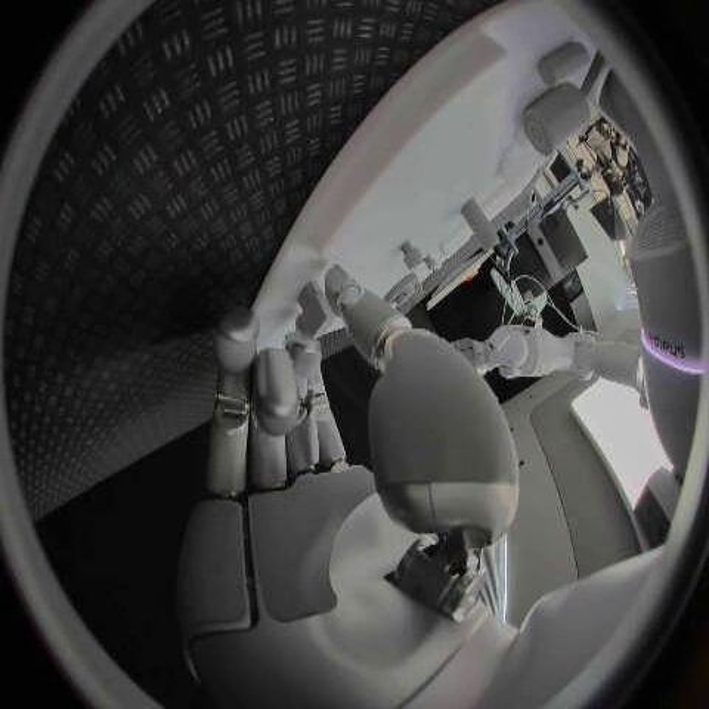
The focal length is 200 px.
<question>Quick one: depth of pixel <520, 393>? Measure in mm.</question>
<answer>I'd say 2468 millimeters.</answer>
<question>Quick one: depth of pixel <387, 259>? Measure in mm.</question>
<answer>I'd say 137 millimeters.</answer>
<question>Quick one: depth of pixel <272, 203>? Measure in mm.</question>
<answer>I'd say 69 millimeters.</answer>
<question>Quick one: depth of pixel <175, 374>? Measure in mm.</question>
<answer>I'd say 99 millimeters.</answer>
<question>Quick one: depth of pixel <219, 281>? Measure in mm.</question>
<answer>I'd say 79 millimeters.</answer>
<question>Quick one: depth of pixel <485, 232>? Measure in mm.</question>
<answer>I'd say 123 millimeters.</answer>
